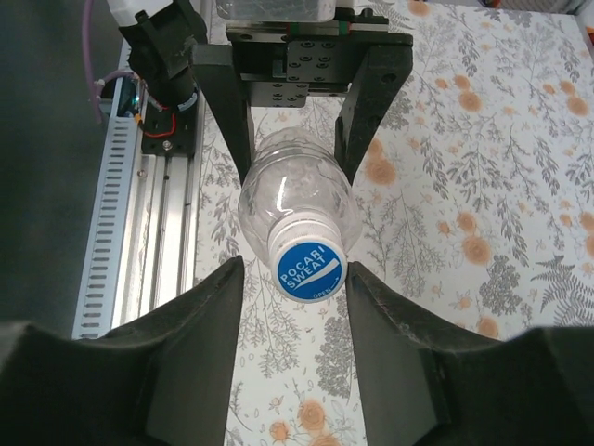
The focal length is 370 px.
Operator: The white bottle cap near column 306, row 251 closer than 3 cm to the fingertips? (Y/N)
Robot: Y.
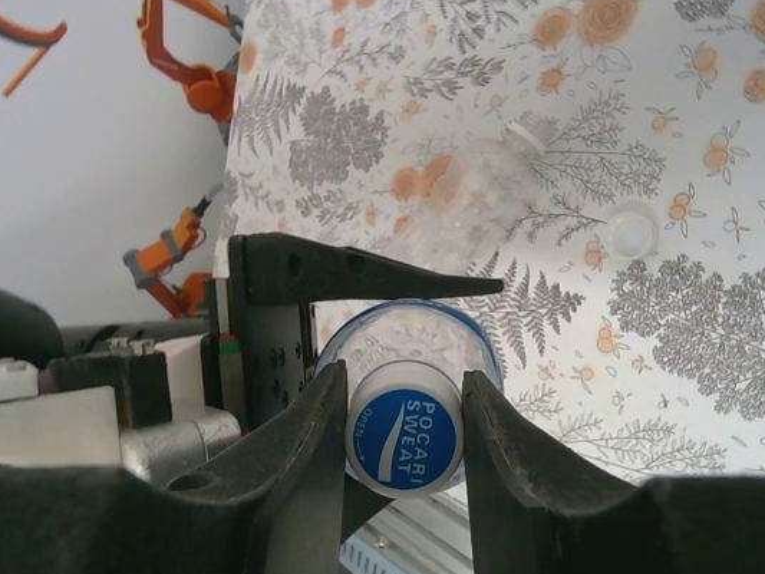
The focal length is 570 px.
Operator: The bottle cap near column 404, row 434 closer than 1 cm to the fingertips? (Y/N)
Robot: N.
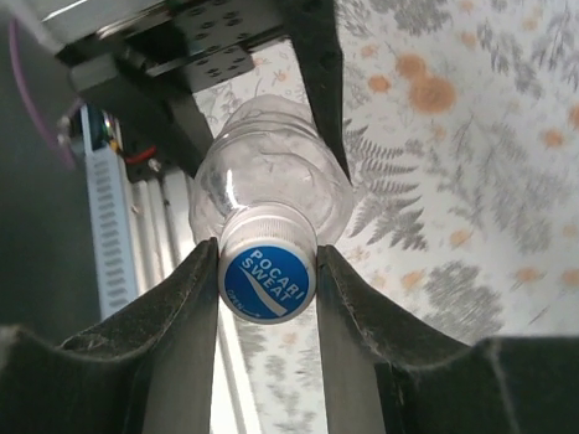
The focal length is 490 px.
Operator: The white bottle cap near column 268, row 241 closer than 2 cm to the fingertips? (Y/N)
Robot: Y.
